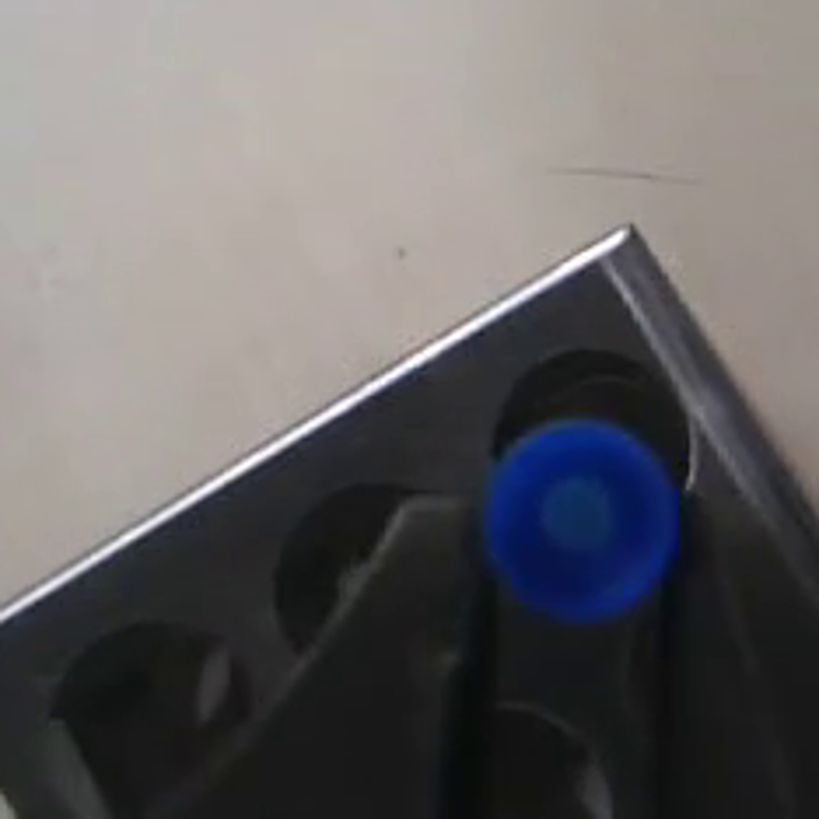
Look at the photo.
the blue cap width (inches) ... 0.5
